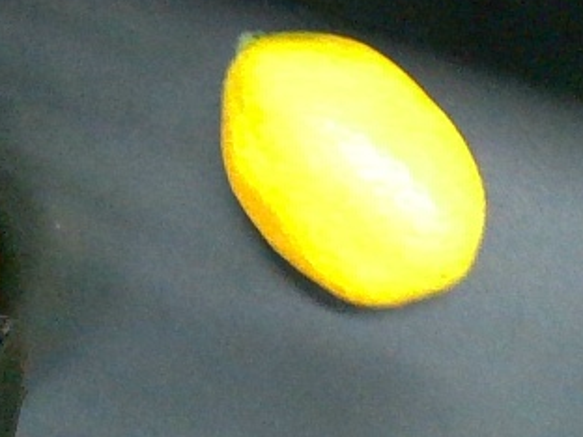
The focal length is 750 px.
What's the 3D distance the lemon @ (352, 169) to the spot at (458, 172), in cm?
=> The distance is about 2.8cm.
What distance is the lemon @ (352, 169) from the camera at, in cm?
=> Roughly 18.8cm from the viewpoint.
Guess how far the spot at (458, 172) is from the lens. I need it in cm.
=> 19.2cm.
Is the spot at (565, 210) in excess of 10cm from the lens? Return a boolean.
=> True
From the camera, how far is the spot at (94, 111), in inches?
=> It's about 9.8in away.
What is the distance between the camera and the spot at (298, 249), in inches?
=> The camera is 7.9in from the spot at (298, 249).
